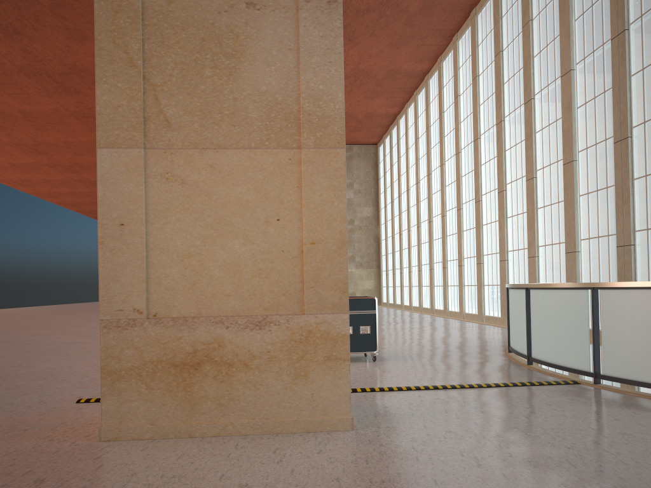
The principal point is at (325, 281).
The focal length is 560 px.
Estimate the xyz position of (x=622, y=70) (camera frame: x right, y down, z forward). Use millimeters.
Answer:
(9748, -6913, 18452)

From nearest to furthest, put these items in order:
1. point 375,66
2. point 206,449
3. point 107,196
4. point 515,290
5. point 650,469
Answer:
point 650,469
point 206,449
point 107,196
point 515,290
point 375,66

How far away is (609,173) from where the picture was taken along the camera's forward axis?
19.5 meters

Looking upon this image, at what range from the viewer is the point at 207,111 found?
6931mm

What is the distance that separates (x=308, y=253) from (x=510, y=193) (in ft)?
75.6

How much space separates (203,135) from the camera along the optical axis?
6923 mm

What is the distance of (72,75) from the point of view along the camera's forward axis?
4022 cm

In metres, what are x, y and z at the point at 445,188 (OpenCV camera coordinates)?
(8.09, -6.24, 37.96)

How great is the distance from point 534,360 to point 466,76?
26.2 m

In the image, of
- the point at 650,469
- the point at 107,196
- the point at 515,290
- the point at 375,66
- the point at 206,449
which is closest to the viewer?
the point at 650,469

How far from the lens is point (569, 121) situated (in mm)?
21771

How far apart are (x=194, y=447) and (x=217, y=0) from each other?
5.39 meters

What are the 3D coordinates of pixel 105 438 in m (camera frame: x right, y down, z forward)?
(-2.62, 1.88, 6.71)

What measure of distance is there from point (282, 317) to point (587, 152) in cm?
1802

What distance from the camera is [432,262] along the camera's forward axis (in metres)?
41.2

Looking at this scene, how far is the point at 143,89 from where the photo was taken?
6.86 metres

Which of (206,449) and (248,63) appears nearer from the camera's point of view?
(206,449)

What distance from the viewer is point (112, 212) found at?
678 cm

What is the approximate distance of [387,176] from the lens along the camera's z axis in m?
57.4

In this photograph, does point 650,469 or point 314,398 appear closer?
point 650,469

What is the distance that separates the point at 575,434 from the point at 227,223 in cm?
483

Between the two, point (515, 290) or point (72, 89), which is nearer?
point (515, 290)

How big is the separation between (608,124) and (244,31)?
16755mm
